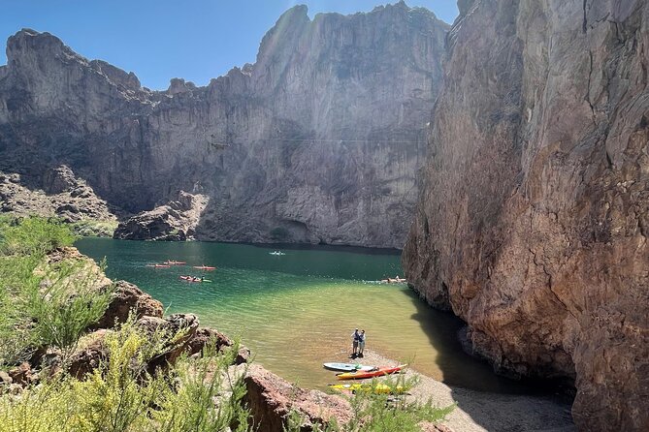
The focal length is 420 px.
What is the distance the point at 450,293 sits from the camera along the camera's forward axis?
28.5 metres

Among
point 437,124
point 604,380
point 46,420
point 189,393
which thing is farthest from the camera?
point 437,124

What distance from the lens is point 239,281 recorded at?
47250mm

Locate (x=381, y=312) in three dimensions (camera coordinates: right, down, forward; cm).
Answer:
(463, 781, 3434)

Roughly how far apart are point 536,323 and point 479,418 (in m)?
5.46

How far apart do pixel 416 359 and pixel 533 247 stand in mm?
9170

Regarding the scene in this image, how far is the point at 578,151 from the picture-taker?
15977 mm

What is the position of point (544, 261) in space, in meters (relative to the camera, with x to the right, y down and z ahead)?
(9.07, 1.86, 17.48)

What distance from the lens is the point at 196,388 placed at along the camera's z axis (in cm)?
700

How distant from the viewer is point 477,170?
1086 inches

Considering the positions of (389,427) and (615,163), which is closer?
(389,427)

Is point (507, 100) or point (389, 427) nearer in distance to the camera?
point (389, 427)

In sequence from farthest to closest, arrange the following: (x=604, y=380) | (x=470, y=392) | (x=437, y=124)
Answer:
(x=437, y=124)
(x=470, y=392)
(x=604, y=380)

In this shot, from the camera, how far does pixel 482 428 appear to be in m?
15.5

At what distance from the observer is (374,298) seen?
40000 mm

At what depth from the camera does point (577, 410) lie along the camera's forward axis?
46.9ft

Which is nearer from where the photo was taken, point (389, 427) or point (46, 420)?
point (46, 420)

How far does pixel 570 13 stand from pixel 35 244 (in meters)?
32.6

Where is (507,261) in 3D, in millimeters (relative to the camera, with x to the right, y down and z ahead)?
(8705, 2142, 20156)

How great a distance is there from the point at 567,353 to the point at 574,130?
9.45 m

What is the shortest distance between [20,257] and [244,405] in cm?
1821

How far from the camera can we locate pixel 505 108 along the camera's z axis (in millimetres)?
27219

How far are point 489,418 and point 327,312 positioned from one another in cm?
1838
